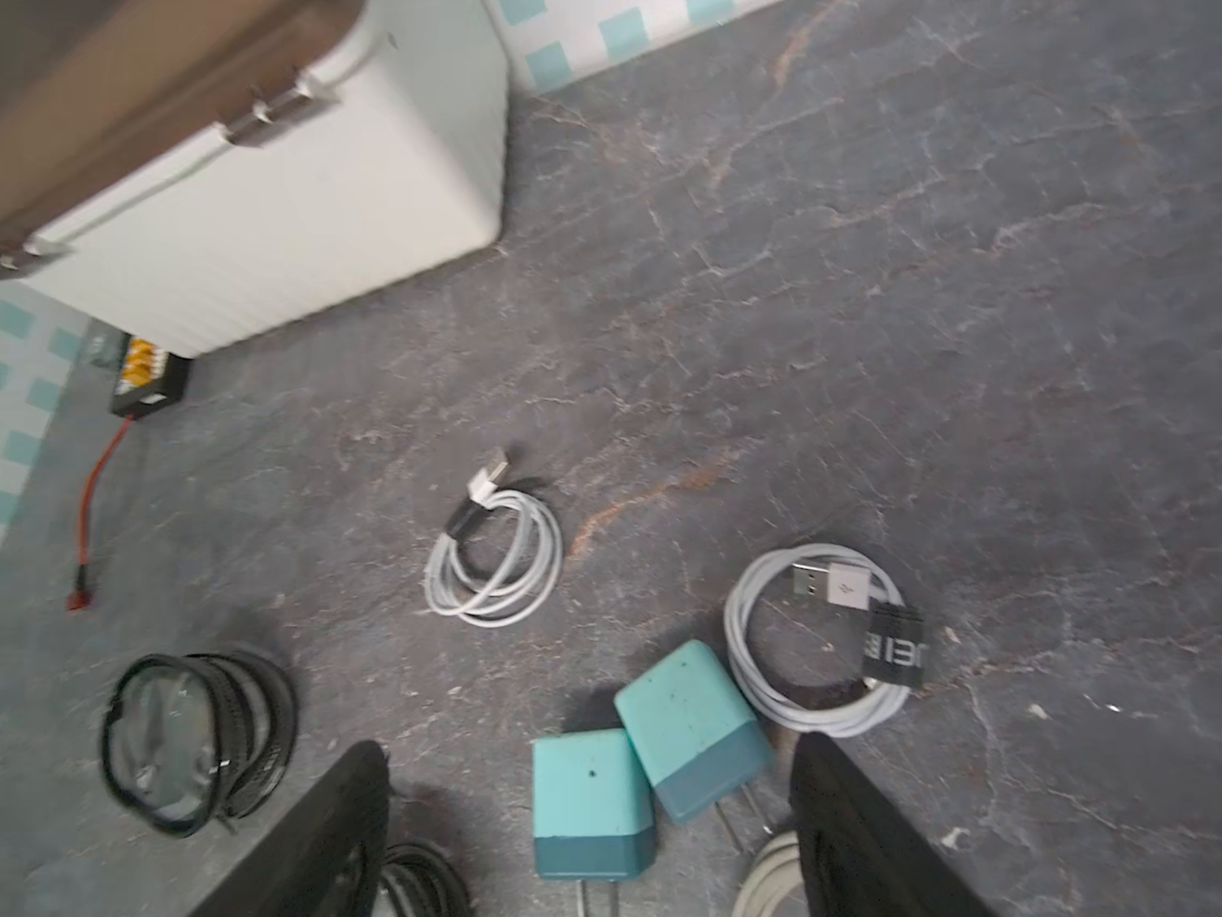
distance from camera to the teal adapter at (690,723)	0.195 meters.
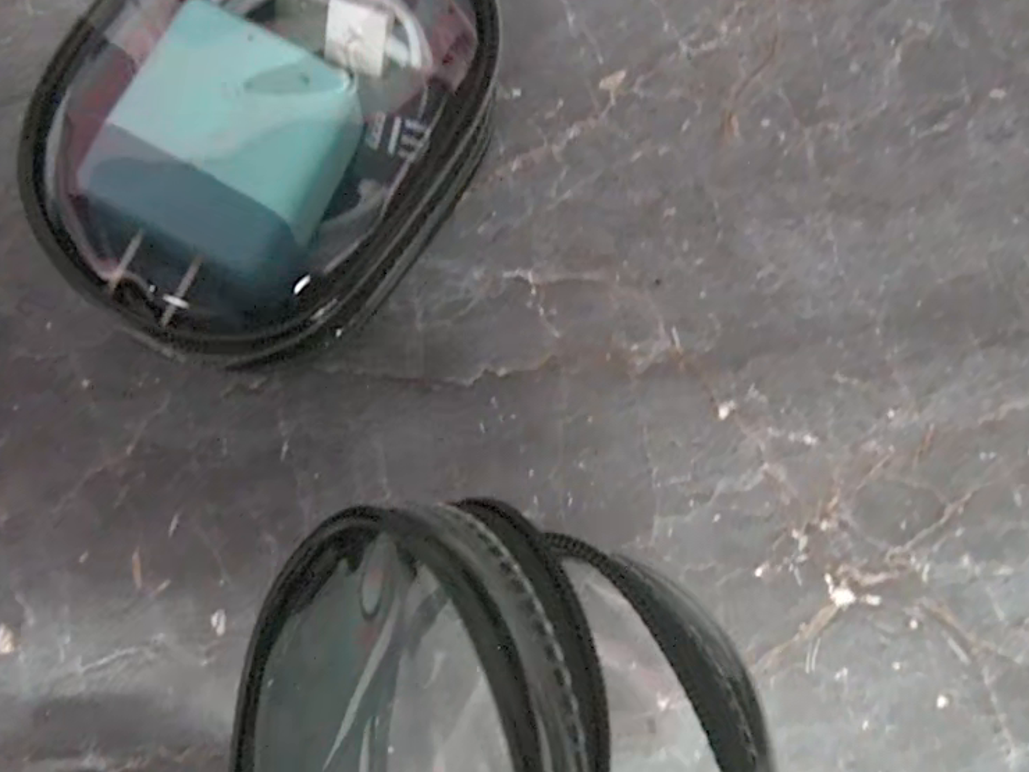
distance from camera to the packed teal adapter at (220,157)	0.185 meters.
